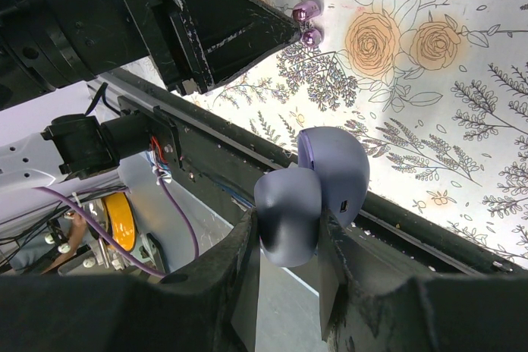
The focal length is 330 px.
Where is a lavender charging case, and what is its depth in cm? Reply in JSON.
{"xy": [331, 168], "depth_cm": 13.0}
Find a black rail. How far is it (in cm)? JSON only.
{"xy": [437, 231], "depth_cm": 23.0}
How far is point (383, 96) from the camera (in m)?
0.218
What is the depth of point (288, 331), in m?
0.470
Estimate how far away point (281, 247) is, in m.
0.129
